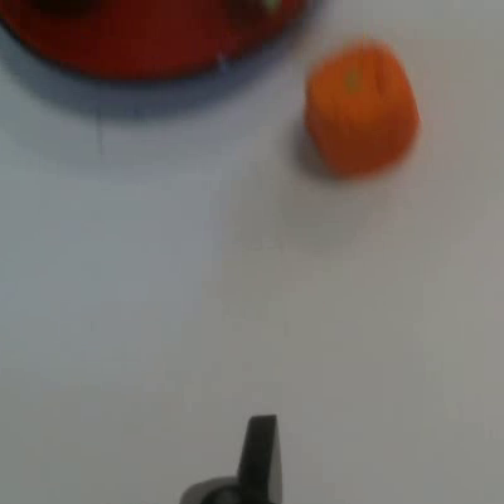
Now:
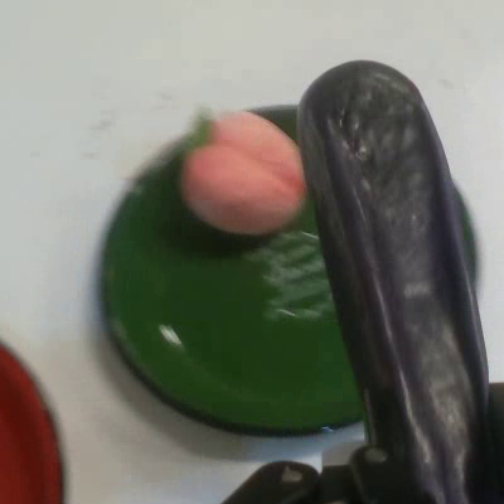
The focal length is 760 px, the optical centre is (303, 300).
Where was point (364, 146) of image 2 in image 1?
out of view
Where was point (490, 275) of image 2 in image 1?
out of view
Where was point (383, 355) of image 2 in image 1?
out of view
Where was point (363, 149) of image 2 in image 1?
out of view
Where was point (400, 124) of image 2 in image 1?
out of view
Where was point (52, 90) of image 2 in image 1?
out of view
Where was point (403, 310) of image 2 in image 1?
out of view
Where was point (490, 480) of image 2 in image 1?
out of view
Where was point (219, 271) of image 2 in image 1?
out of view
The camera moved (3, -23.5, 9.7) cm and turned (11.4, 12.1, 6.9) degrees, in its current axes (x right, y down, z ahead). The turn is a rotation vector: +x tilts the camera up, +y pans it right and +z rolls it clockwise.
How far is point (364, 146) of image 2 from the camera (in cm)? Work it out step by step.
Match in image 1: out of view, so can't triangulate
Depth ~ 20.0 cm
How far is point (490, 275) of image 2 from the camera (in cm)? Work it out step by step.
Match in image 1: out of view, so can't triangulate
Depth ~ 47.6 cm
